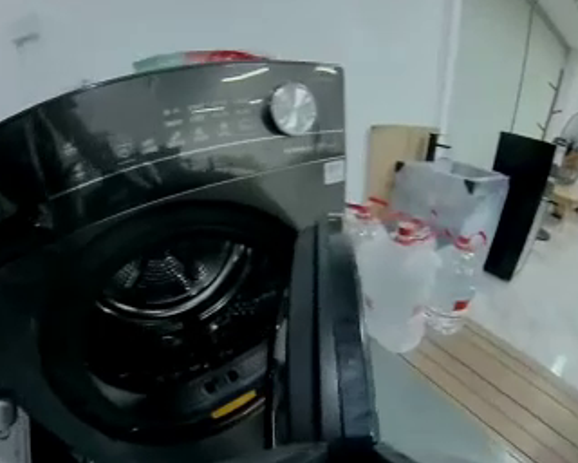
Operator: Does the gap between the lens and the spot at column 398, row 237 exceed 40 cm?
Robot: yes
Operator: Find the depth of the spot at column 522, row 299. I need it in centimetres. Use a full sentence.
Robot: From where the picture was taken, the spot at column 522, row 299 is about 143 cm away.
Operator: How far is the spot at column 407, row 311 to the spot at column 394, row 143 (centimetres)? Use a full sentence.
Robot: The distance separating the spot at column 407, row 311 and the spot at column 394, row 143 is roughly 99 cm.
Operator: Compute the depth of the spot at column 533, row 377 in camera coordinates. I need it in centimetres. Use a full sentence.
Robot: From where the picture was taken, the spot at column 533, row 377 is about 80 cm away.
